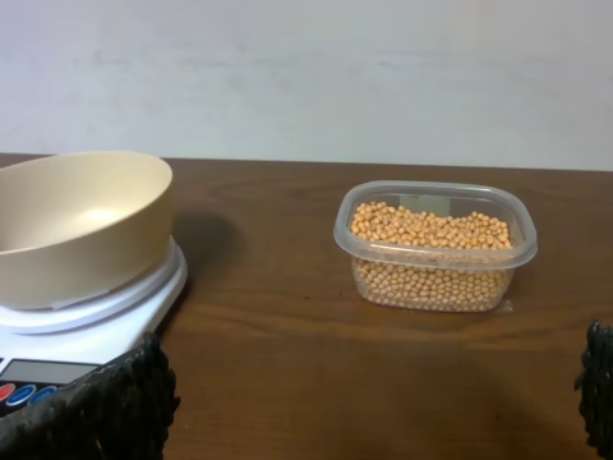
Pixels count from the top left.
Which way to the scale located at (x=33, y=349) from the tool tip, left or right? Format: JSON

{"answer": "left"}

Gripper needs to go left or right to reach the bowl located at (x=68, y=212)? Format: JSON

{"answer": "left"}

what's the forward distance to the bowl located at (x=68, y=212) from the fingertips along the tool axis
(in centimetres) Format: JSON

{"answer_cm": 27.2}

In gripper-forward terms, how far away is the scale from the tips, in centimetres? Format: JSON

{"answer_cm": 15.0}

